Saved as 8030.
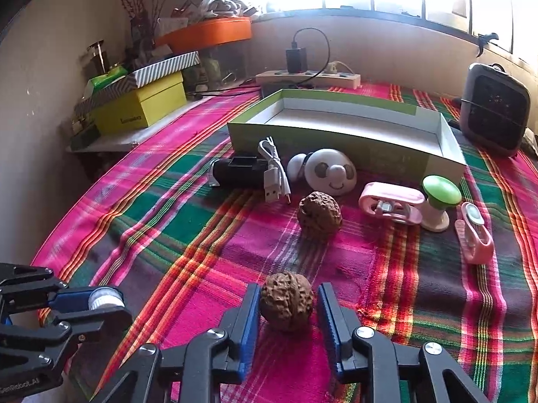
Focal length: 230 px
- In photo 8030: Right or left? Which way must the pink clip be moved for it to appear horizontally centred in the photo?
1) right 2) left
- 2) left
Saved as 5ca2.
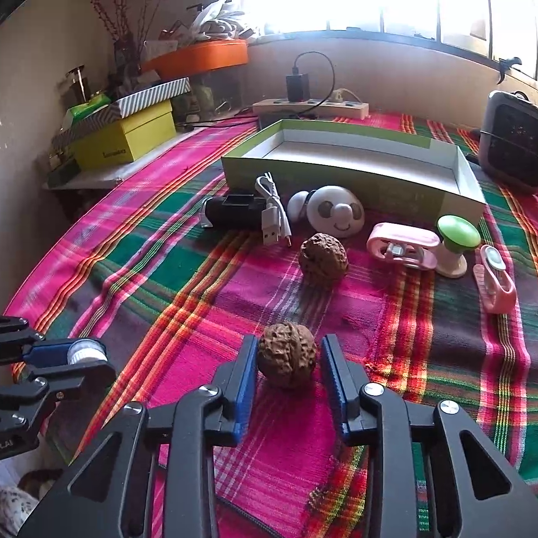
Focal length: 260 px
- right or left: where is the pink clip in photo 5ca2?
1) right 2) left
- 1) right
